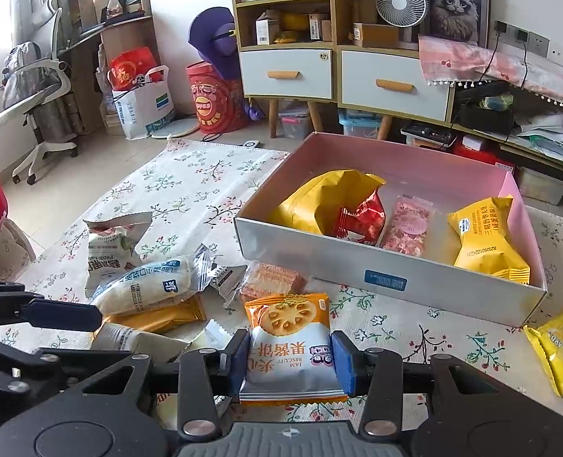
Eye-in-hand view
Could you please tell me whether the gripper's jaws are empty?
No, there is a snack packet between the gripper's jaws.
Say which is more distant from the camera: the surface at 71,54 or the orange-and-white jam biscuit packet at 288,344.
The surface at 71,54.
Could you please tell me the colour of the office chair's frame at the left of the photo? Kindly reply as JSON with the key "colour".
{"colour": "white"}
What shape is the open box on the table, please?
The open box is rectangular.
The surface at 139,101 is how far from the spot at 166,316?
154.0 centimetres.
